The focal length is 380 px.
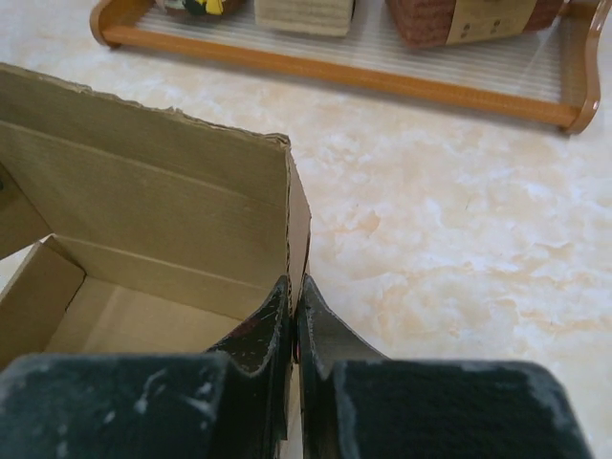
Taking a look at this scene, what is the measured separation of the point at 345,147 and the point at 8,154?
0.788 feet

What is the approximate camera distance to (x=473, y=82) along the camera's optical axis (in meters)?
0.37

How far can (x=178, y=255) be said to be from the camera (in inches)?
8.29

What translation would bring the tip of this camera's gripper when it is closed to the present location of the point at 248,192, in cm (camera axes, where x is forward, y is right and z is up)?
(0.8, -2.0, 3.7)

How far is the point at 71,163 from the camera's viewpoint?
172 millimetres

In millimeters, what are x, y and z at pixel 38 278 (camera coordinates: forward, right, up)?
(227, -164, -28)

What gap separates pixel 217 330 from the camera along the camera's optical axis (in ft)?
0.82

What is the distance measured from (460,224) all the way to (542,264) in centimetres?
6.4

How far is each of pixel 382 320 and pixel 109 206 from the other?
18.1 cm

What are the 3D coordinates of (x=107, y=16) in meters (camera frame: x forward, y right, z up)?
(0.397, -0.213, 0.231)

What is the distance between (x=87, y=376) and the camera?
0.106 feet

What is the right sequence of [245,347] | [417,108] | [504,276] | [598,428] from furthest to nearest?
1. [417,108]
2. [504,276]
3. [598,428]
4. [245,347]

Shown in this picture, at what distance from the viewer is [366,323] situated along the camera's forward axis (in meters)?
0.25

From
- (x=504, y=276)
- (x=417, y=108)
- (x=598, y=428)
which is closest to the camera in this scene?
(x=598, y=428)

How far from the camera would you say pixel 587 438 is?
21.5cm

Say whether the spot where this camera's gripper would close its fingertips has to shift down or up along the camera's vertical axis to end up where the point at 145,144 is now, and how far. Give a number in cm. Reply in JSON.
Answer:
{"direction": "up", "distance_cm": 5.6}

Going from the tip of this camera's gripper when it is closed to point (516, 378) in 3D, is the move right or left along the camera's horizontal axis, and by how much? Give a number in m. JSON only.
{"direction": "right", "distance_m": 0.022}

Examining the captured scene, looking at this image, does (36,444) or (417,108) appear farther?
(417,108)

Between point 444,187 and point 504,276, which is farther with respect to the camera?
point 444,187

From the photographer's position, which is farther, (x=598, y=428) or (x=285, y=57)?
(x=285, y=57)

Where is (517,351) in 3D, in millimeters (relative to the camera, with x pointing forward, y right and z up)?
(241, 138, -77)

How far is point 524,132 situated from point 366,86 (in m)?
0.15

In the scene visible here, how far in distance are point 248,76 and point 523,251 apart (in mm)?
306

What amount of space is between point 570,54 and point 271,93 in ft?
0.96

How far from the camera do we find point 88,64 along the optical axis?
1.341 ft

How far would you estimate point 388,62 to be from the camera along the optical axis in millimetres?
380

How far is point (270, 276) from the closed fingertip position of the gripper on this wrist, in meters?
0.06
